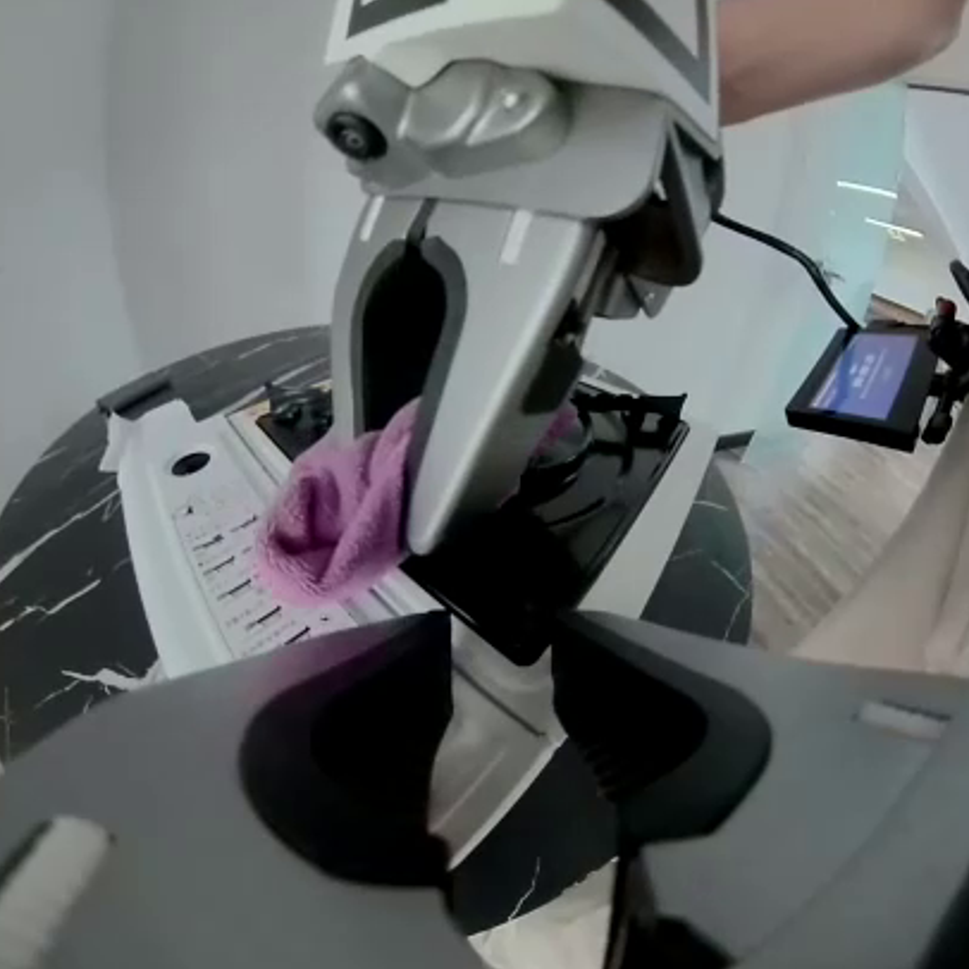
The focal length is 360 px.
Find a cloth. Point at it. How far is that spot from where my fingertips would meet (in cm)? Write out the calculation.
Where the fingertips would meet: pixel (523, 603), depth ≈ 11.0 cm
Cloth: pixel (335, 535), depth ≈ 10.7 cm
Ahead = object depth - fingertip depth = 10.7 - 11.0 = -0.3 cm
Right of the fingertips ≈ -6.0 cm
Down from the fingertips ≈ -2.2 cm
Total distance = √(ahead² + right² + down²) = √((-0.3)² + (-6.0)² + (-2.2)²) = 6.4 cm
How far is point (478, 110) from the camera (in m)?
0.076
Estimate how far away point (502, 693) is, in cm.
9.4
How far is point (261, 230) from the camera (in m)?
0.703
